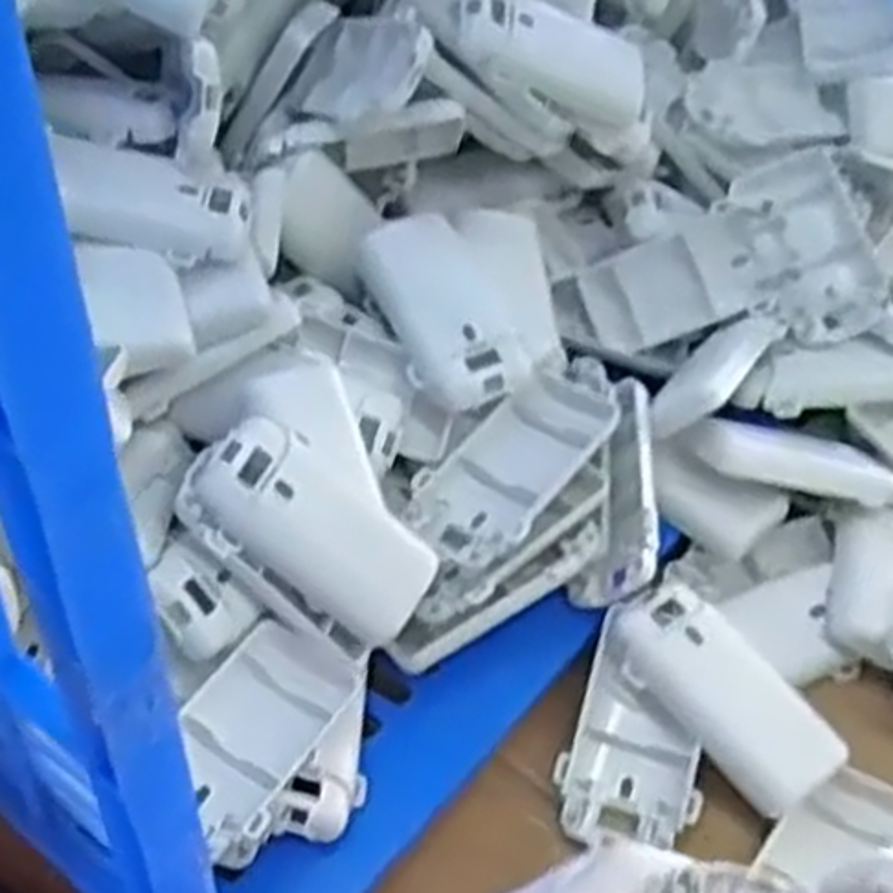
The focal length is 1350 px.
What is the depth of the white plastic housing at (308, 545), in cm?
51.2
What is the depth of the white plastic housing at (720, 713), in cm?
52.6
